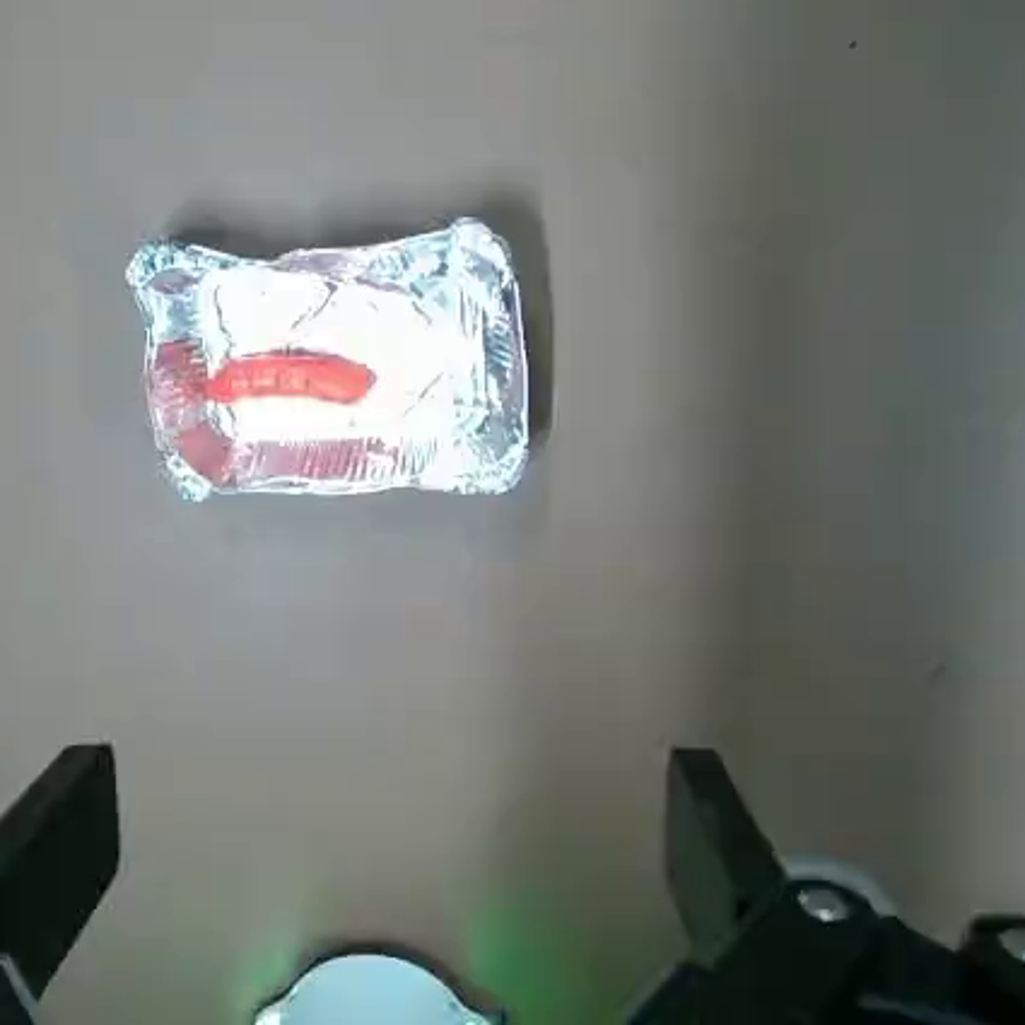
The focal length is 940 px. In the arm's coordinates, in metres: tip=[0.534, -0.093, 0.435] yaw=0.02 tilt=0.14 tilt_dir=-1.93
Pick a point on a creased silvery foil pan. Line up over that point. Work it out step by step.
Creased silvery foil pan: pixel (430, 370)
Spot straight below the gripper: (482, 364)
Error right in the picture: about -0.032 m
Error up in the picture: about -0.003 m
Picture right, in the arm's axes = (cos(yaw), sin(yaw)) = (cos(0.02), sin(0.02)) = (1.000, 0.020)
Picture up, in the arm's axes = (-sin(yaw), cos(yaw)) = (-0.020, 1.000)
Move = error right * picture right + error up * picture up = -0.032 * (1.000, 0.020) + (-0.003) * (-0.020, 1.000) = (-0.032, -0.004) m
Target = tip + move = (0.534, -0.093) + (-0.032, -0.004) = (0.502, -0.097) m
Distance to move = sqrt((-0.032)^2 + (-0.004)^2) = 0.032 m
Lined up before the move (within 0.02 m)? 0.032 >= 0.02, so no
